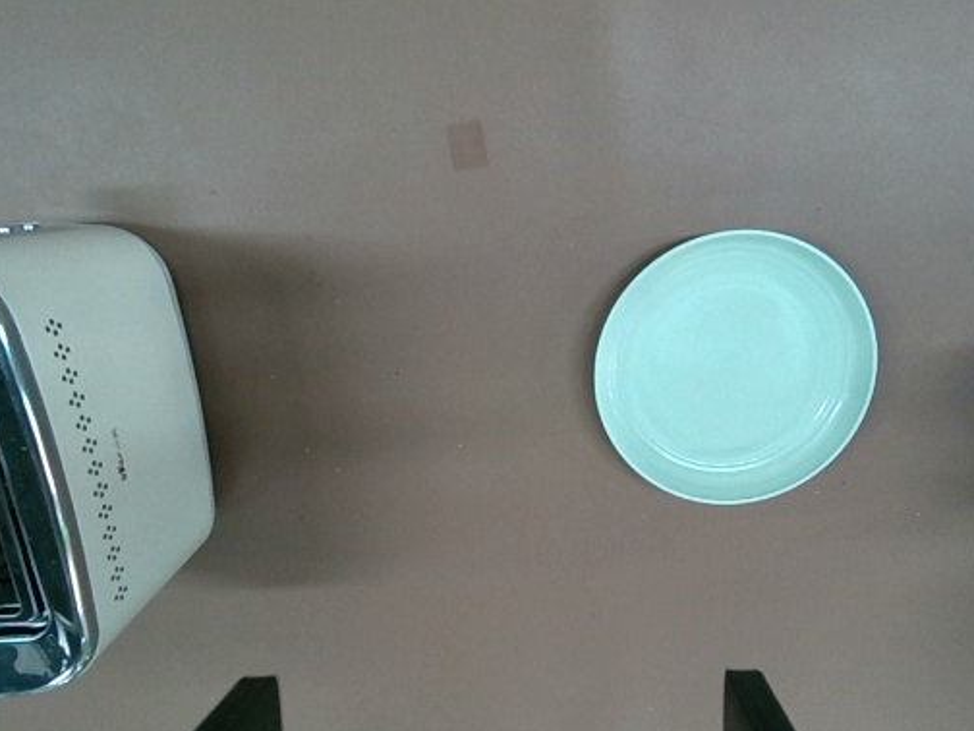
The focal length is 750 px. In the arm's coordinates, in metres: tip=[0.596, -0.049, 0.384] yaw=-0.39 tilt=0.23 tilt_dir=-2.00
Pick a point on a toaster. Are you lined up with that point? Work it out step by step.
Toaster: at (70, 457)
Where the gripper would land: (543, 322)
Offset right in the picture ≈ -0.247 m
Offset up in the picture ≈ -0.031 m
Picture right, in the arm's axes = (cos(yaw), sin(yaw)) = (cos(-0.39), sin(-0.39)) = (0.925, -0.380)
Picture up, in the arm's axes = (-sin(yaw), cos(yaw)) = (0.380, 0.925)
Move = offset right × picture right + offset up × picture up = -0.247 × (0.925, -0.380) + (-0.031) × (0.380, 0.925) = (-0.240, 0.065) m
Goal = tip + move = (0.596, -0.049) + (-0.240, 0.065) = (0.356, 0.016) m
Length of the move = √((-0.240)² + 0.065²) = 0.249 m
Lined up (within 0.02 m)? 0.249 ≥ 0.02, so no
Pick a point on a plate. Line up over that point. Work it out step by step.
Plate: at (735, 350)
Where the gripper would land: (543, 322)
Offset right in the picture ≈ 0.137 m
Offset up in the picture ≈ -0.024 m
Picture right, in the arm's axes = (cos(yaw), sin(yaw)) = (cos(-0.39), sin(-0.39)) = (0.925, -0.380)
Picture up, in the arm's axes = (-sin(yaw), cos(yaw)) = (0.380, 0.925)
Move = offset right × picture right + offset up × picture up = 0.137 × (0.925, -0.380) + (-0.024) × (0.380, 0.925) = (0.118, -0.074) m
Goal = tip + move = (0.596, -0.049) + (0.118, -0.074) = (0.714, -0.123) m
Length of the move = √(0.118² + (-0.074)²) = 0.139 m
Lined up before moving (within 0.02 m)? 0.139 ≥ 0.02, so no
